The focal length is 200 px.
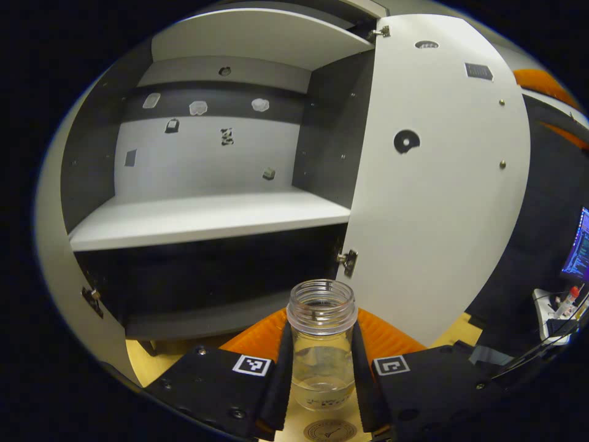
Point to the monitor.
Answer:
[588, 245]

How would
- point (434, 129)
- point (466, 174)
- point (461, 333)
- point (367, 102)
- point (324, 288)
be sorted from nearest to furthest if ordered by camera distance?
point (324, 288)
point (466, 174)
point (434, 129)
point (367, 102)
point (461, 333)

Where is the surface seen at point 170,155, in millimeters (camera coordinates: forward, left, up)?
(376, 302, 176)

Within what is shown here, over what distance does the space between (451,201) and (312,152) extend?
0.343m

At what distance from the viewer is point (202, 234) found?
0.206 m

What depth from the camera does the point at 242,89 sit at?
0.375 metres

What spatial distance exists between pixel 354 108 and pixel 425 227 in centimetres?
27.4

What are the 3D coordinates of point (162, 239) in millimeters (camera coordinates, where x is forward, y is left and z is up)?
(183, 149, -21)

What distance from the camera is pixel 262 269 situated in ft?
1.413

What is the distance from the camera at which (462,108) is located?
0.128 meters

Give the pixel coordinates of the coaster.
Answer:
(329, 430)

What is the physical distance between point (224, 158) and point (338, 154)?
0.907 ft

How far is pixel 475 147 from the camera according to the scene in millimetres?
130

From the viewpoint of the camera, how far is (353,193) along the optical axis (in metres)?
0.325

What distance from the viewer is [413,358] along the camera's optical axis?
0.052 meters

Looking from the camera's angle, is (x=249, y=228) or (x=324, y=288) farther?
(x=249, y=228)

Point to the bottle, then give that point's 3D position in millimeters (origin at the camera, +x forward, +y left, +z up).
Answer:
(322, 344), at (93, -13, -82)

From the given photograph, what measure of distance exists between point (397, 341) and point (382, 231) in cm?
20.6

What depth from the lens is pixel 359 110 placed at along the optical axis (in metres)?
0.290

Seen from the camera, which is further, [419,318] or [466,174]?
[419,318]
